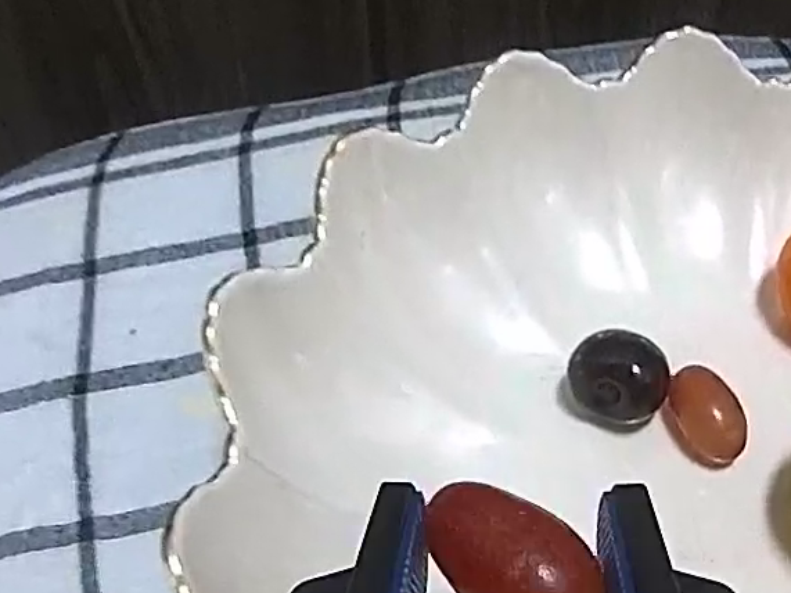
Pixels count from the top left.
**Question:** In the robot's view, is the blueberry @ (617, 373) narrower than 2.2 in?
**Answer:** yes

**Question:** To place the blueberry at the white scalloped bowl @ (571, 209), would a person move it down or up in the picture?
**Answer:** up

